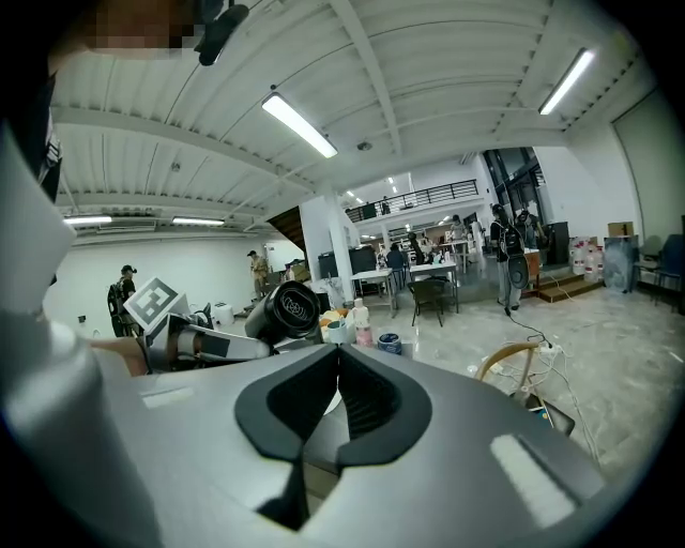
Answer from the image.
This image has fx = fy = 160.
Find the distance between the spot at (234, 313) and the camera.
Approximately 4403 mm.
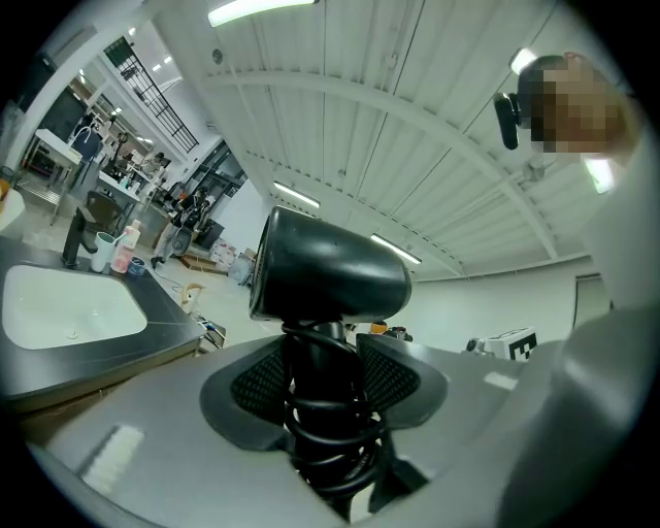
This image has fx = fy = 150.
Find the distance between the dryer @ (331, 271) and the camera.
Approximately 94 mm.
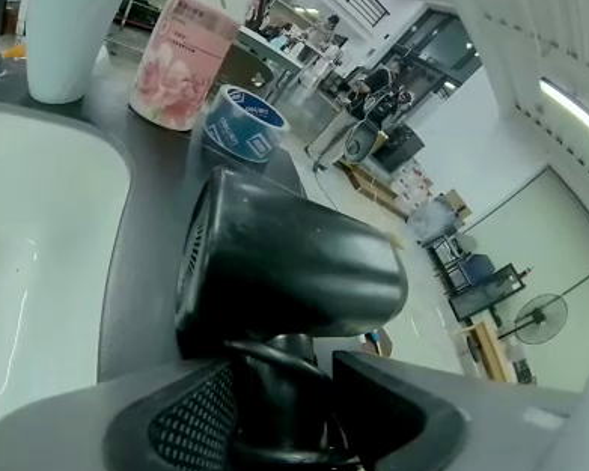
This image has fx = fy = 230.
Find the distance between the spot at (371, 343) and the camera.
Approximately 711 mm.
